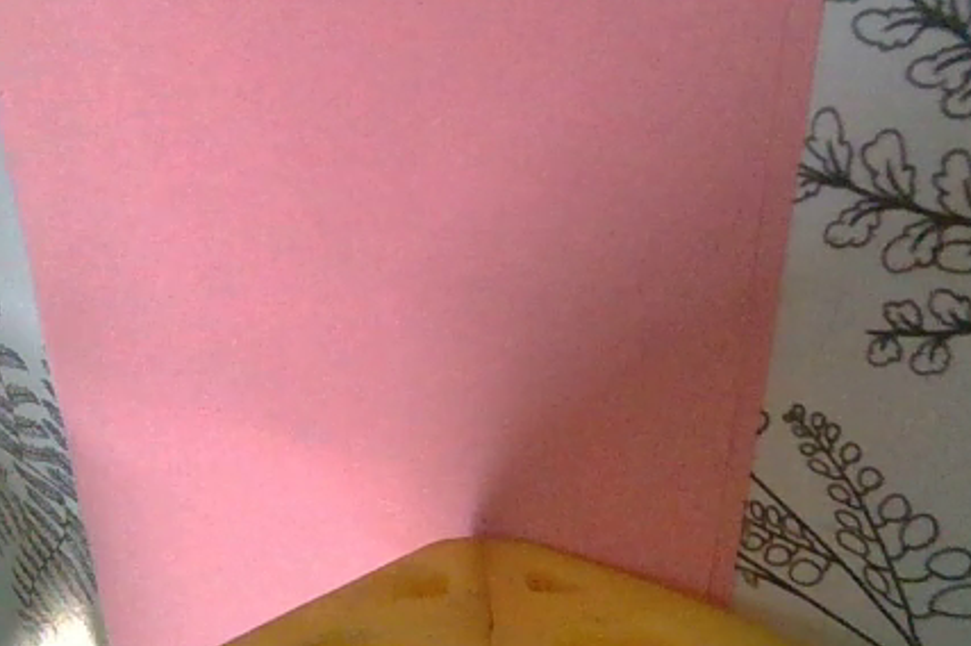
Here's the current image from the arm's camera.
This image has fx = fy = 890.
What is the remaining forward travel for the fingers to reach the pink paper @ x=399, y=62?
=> 0.9 cm.
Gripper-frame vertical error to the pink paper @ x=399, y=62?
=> 5.3 cm up.
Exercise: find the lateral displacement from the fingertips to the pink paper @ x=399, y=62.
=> 0.9 cm to the left.
